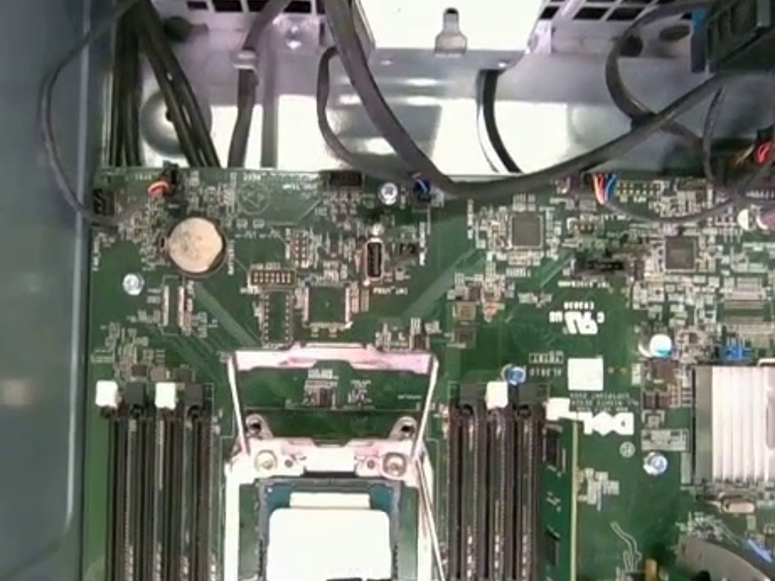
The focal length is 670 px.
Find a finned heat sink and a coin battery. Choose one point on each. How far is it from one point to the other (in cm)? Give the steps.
Finned heat sink: at (760, 421), depth: about 23.8 cm
Coin battery: at (191, 245), depth: about 24.3 cm
Gap across the image: about 21.5 cm
Depth gap = 24.3 - 23.8 = 0.5 cm
Distance = sqrt(gap across the image^2 + depth gap^2) = sqrt(21.5^2 + 0.5^2) = 21.5 cm
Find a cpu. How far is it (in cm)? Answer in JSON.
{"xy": [327, 546], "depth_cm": 23.6}
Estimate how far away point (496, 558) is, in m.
0.242
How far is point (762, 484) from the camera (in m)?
0.244
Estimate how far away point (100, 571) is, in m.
0.243
